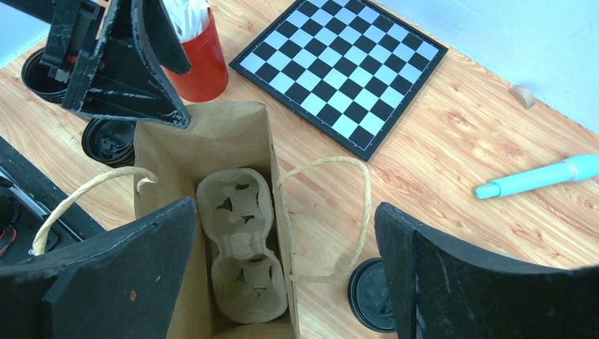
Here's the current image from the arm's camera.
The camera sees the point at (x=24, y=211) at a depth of 0.475m.
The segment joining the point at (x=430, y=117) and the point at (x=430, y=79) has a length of 0.088m.
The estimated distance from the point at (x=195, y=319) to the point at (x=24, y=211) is 0.358m.
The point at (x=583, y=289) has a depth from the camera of 0.043m.
